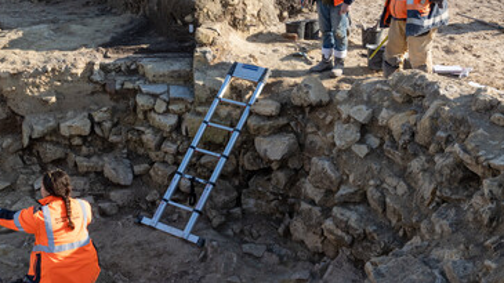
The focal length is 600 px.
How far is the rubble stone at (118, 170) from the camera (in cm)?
637.9
